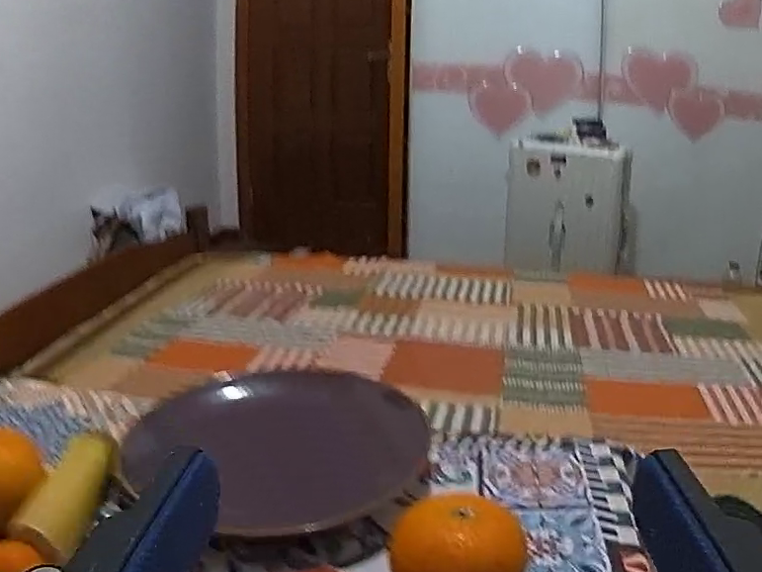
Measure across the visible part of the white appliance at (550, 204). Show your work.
True size: about 37.3 cm
Edges: (507, 202), (626, 210)
Size in the image = sqrt((626 - 507)^2 + (210 - 202)^2) = 119 px
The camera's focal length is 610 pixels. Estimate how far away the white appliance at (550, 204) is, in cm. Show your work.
Depth = focal length * true size / size in the image = 610 * 37.3 / 119 = 191.2 cm
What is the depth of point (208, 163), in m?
2.852
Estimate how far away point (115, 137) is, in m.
2.053
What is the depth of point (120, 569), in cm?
7.3
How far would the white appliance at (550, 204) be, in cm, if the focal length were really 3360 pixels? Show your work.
Depth = focal length * true size / size in the image = 3360 * 37.3 / 119 = 1053.2 cm
